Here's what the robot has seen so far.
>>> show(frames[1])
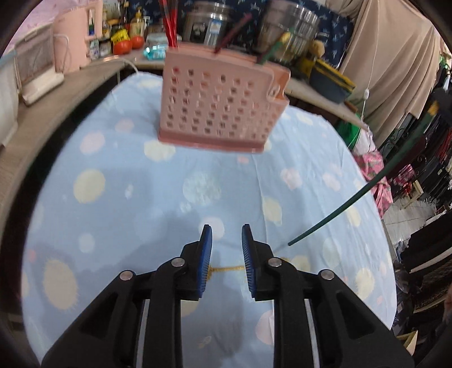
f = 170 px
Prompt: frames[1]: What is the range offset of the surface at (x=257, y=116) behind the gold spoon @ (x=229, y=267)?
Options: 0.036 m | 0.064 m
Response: 0.064 m

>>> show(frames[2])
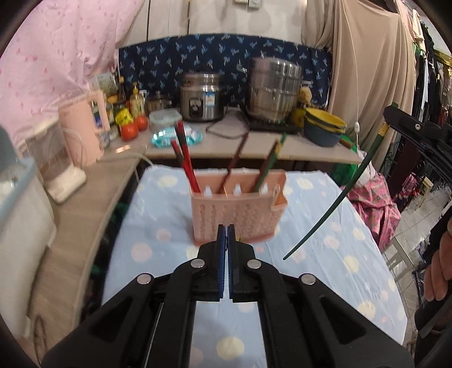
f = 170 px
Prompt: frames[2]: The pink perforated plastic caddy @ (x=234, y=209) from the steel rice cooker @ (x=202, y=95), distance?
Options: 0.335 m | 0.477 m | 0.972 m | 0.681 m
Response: 0.681 m

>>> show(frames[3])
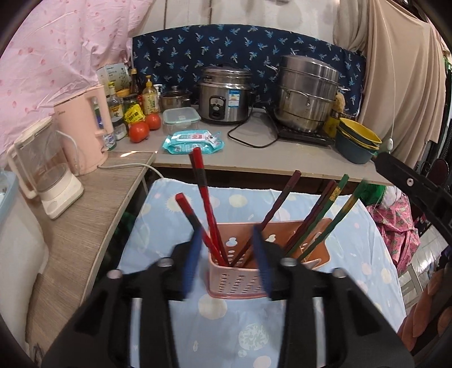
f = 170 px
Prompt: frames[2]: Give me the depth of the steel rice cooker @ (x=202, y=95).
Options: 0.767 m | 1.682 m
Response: 0.767 m

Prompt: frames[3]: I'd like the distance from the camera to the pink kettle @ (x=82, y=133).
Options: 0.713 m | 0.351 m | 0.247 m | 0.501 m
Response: 0.351 m

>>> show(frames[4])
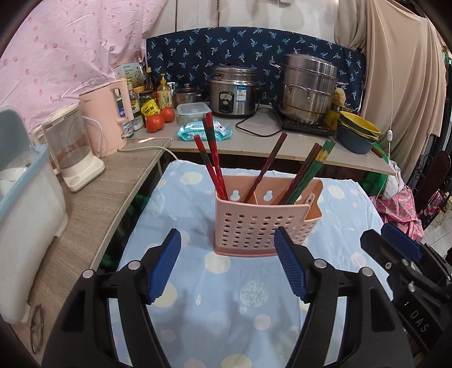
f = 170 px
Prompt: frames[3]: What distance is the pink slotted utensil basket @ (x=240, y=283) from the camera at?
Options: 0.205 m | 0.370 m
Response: 0.205 m

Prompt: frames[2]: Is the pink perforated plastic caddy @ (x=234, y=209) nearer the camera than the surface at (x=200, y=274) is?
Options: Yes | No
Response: No

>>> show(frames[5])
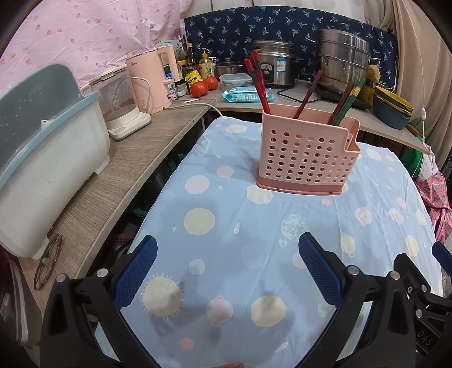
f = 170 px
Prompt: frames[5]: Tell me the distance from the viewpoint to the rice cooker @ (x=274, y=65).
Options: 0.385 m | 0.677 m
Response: 0.677 m

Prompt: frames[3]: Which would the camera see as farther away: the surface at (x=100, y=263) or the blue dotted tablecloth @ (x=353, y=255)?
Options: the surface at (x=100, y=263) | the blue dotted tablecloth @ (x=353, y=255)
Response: the blue dotted tablecloth @ (x=353, y=255)

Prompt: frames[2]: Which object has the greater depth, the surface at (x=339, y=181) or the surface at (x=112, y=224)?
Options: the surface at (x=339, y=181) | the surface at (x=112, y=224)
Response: the surface at (x=339, y=181)

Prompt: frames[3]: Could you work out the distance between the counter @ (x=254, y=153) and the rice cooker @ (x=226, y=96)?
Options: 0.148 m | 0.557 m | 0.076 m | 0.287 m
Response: 0.287 m

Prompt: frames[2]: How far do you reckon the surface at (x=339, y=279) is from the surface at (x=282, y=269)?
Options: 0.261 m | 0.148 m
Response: 0.148 m

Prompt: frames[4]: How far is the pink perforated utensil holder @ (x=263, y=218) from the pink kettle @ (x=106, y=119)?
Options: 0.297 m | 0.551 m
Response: 0.551 m

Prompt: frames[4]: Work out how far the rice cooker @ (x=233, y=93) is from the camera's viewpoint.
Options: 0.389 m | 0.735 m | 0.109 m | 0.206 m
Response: 0.735 m

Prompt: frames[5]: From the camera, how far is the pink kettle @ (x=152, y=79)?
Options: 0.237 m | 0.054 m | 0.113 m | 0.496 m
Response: 0.496 m

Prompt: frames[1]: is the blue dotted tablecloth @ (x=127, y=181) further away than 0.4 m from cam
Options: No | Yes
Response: No

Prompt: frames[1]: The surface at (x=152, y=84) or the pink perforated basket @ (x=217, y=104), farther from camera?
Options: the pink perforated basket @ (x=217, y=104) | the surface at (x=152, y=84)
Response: the surface at (x=152, y=84)

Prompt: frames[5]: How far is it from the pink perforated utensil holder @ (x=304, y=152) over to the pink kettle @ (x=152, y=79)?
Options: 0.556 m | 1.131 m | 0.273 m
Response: 0.556 m

